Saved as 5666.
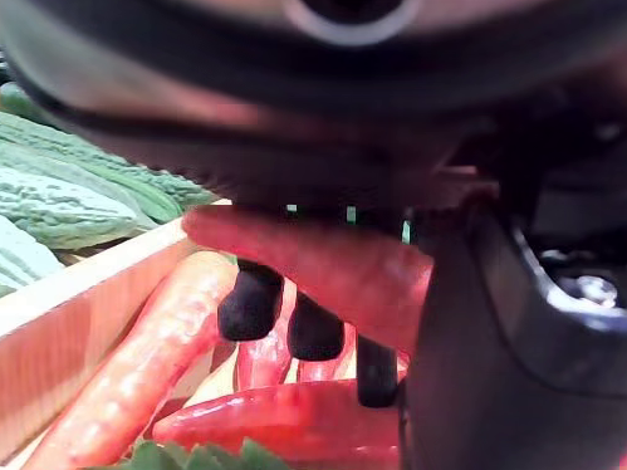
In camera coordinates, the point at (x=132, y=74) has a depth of 47 millimetres.
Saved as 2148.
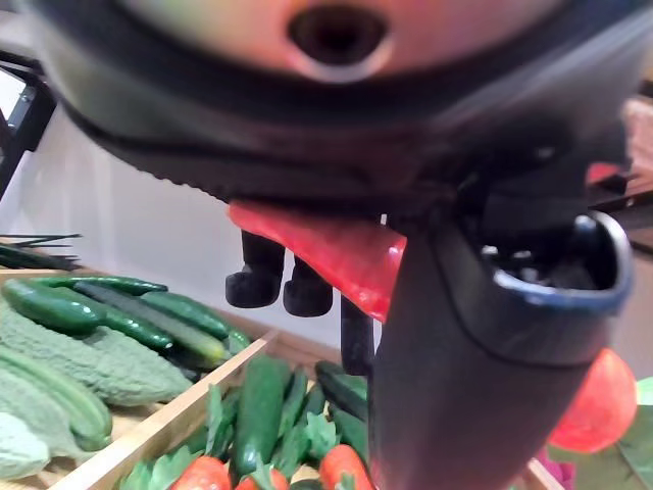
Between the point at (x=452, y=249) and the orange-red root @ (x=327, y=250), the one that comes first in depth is the point at (x=452, y=249).
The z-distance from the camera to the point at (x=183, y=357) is 398 millimetres.
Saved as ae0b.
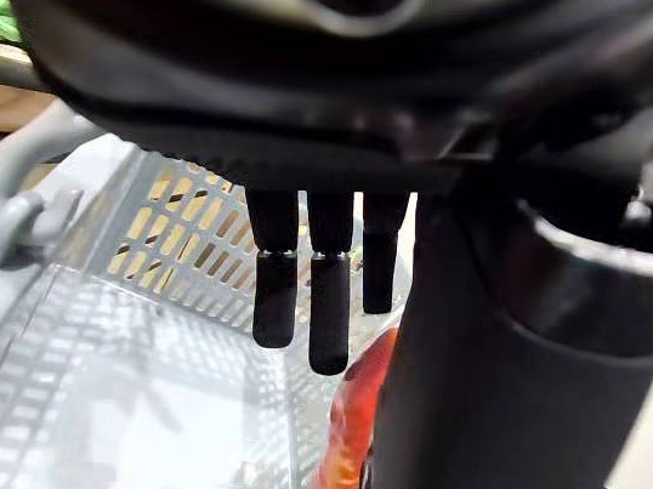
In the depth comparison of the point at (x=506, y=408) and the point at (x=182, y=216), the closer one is the point at (x=506, y=408).
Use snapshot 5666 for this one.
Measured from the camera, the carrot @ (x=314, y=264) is 84 millimetres away.
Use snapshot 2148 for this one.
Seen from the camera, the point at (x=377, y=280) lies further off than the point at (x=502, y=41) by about 43 millimetres.
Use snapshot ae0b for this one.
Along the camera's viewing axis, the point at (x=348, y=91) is 49 millimetres out.
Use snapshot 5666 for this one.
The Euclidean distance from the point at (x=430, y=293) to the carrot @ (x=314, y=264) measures 30 millimetres.
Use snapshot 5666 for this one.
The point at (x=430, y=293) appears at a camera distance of 62 millimetres.
